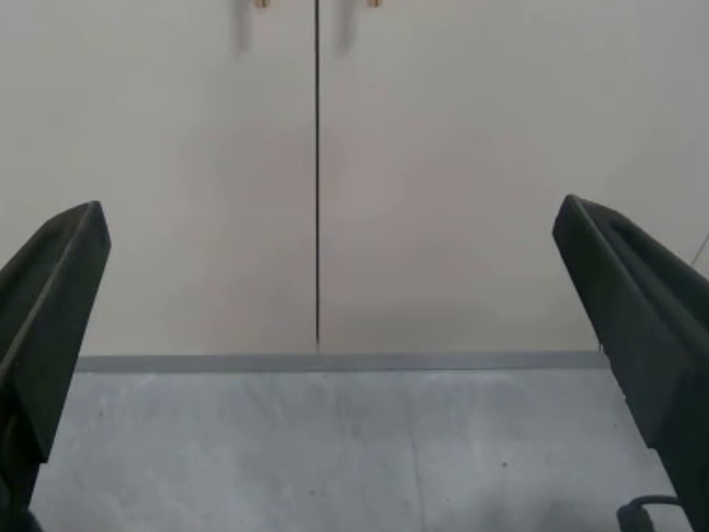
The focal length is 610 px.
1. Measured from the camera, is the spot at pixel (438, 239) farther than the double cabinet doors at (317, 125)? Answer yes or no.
Yes
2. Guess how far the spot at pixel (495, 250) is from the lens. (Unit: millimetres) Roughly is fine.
609 millimetres
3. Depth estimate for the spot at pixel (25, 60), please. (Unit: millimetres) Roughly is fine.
426 millimetres
